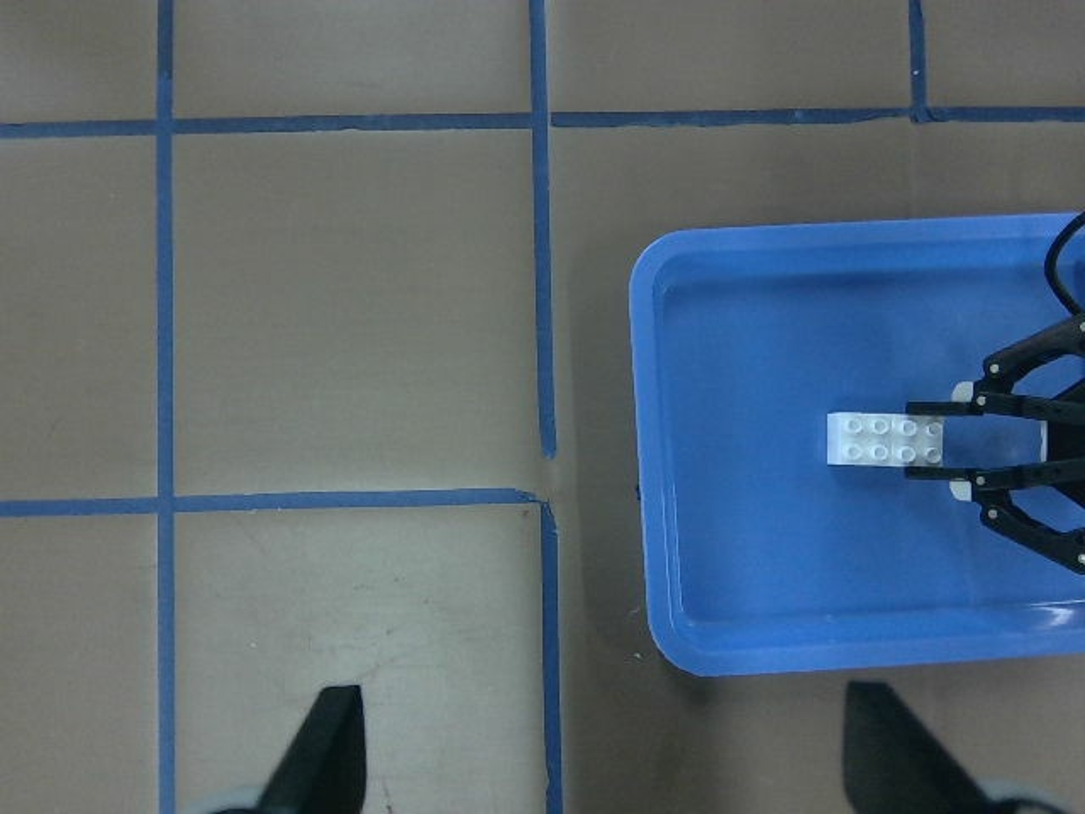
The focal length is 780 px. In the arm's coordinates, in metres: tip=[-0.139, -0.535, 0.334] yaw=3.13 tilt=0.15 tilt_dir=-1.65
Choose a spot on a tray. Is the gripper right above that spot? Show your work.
Tray: pixel (789, 563)
Going straight down, the gripper lands at: (562, 526)
Error right in the picture ≈ 0.143 m
Error up in the picture ≈ -0.024 m
Picture right, in the arm's axes = (cos(yaw), sin(yaw)) = (cos(3.13), sin(3.13)) = (-1.000, 0.012)
Picture up, in the arm's axes = (-sin(yaw), cos(yaw)) = (-0.012, -1.000)
Move = error right · picture right + error up · picture up = 0.143 · (-1.000, 0.012) + (-0.024) · (-0.012, -1.000) = (-0.143, 0.026) m
Goal = tip + move = (-0.139, -0.535) + (-0.143, 0.026) = (-0.282, -0.509) m
Distance to move = √((-0.143)² + 0.026²) = 0.145 m
Lined up (within 0.02 m)? 0.145 ≥ 0.02, so no
